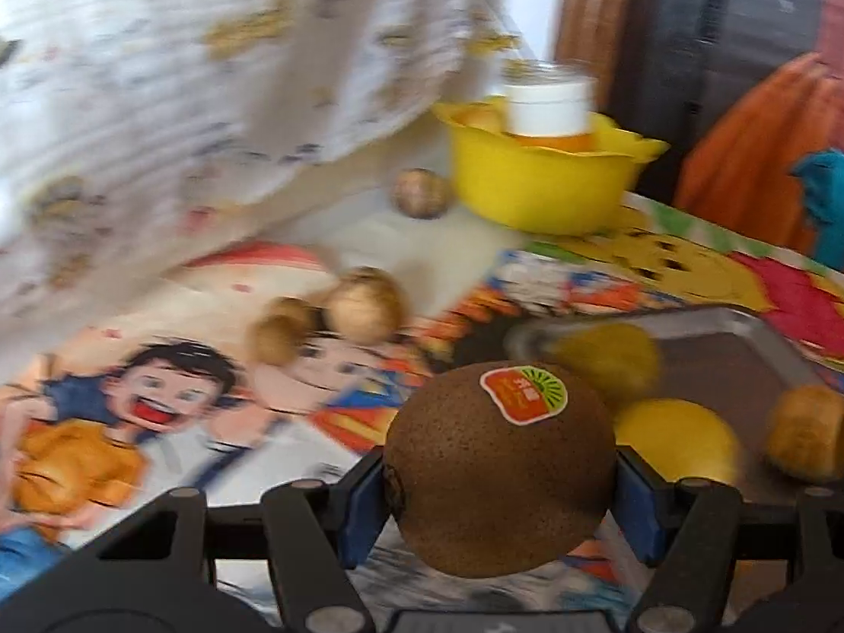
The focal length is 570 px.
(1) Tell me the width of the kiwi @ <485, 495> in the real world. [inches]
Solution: 2.2
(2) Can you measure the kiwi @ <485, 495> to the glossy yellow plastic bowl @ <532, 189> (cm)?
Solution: 39.1
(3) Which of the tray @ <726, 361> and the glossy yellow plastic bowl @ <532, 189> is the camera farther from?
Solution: glossy yellow plastic bowl
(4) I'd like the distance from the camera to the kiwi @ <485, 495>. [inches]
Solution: 4.8
